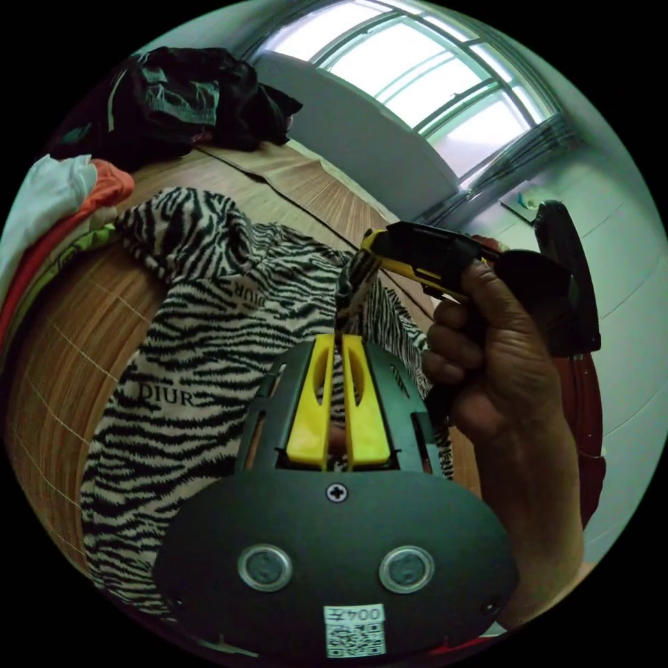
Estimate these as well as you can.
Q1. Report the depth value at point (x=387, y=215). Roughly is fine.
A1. 148 centimetres

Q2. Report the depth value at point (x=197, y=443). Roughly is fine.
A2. 19 centimetres

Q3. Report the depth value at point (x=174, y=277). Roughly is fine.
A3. 22 centimetres

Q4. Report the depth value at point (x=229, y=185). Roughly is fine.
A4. 42 centimetres

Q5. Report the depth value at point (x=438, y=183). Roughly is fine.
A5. 192 centimetres

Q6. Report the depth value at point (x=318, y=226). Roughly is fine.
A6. 61 centimetres

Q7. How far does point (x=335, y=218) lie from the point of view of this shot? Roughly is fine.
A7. 73 centimetres

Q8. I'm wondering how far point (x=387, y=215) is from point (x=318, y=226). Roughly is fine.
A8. 122 centimetres

